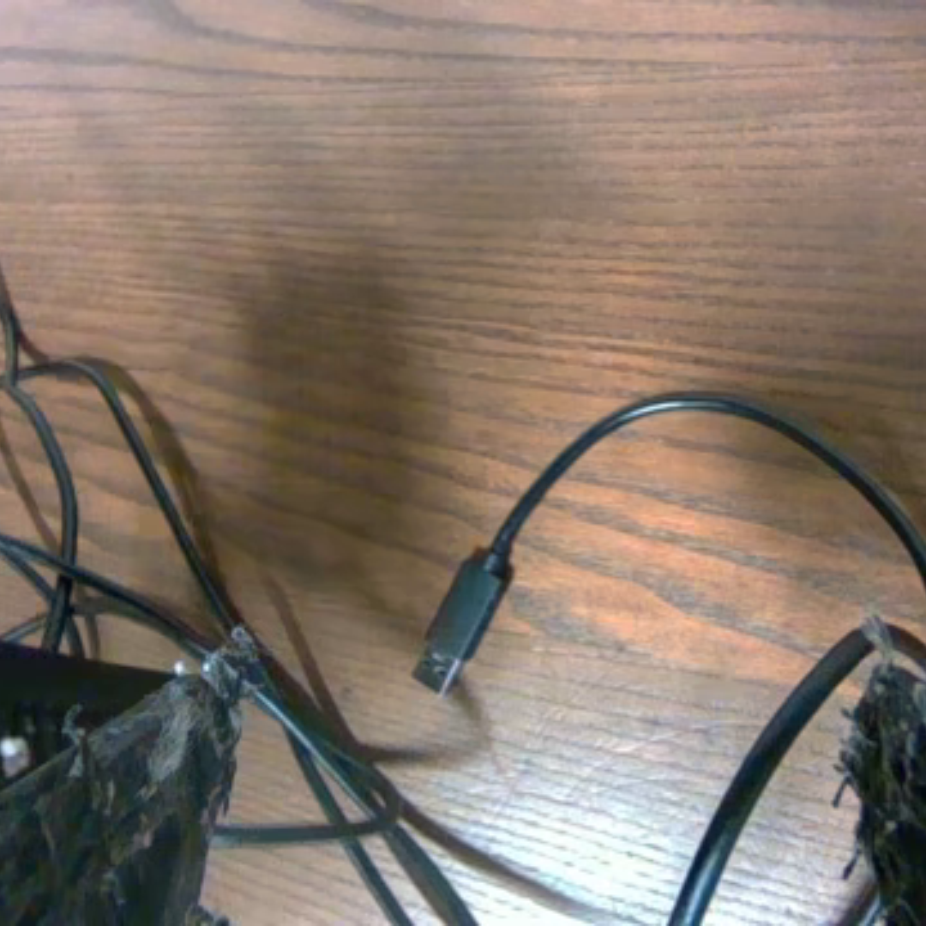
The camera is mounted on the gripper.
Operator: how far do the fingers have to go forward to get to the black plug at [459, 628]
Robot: roughly 0.131 metres
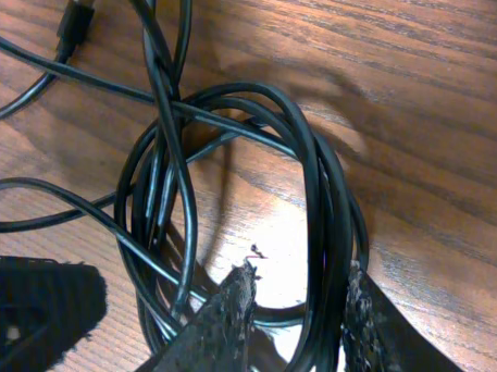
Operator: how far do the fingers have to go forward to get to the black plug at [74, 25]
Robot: roughly 0.101 metres
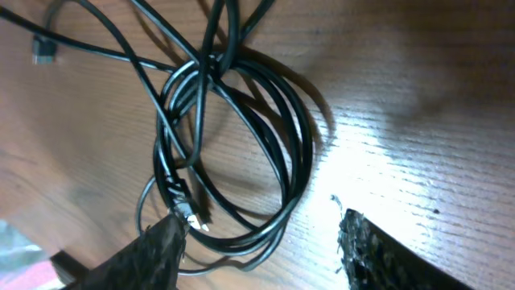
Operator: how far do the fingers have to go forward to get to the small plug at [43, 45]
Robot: roughly 0.158 metres
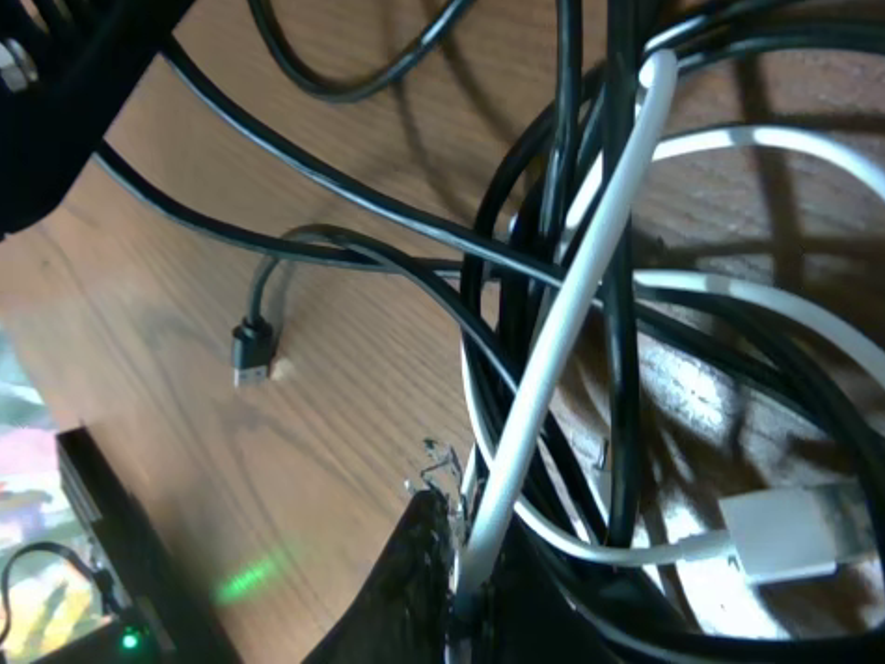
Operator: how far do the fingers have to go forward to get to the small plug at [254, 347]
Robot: roughly 0.127 metres
